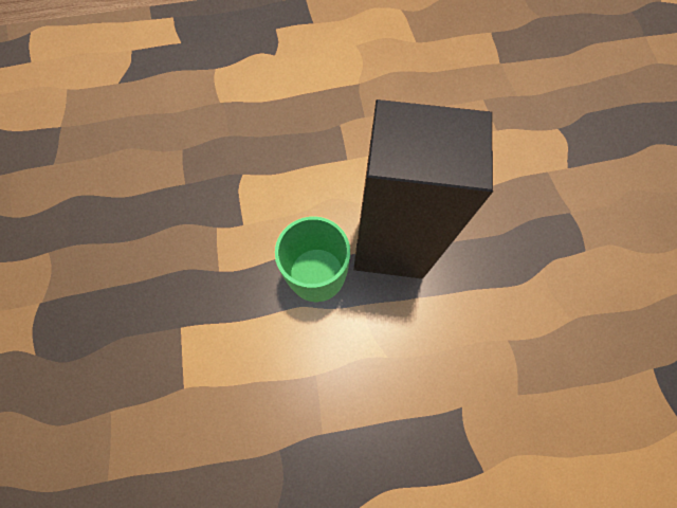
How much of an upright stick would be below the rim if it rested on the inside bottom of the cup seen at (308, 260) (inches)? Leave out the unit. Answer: 1.9
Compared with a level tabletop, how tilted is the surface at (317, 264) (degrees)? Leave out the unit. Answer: 0
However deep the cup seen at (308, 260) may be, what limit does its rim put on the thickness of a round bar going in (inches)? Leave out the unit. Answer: 1.7
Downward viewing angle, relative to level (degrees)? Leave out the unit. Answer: 70
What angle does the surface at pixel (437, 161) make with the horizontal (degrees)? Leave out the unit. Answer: 0
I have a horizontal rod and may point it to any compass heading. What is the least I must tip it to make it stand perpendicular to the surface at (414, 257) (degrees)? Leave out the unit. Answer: 0
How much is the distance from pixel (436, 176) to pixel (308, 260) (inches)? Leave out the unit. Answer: 5.7
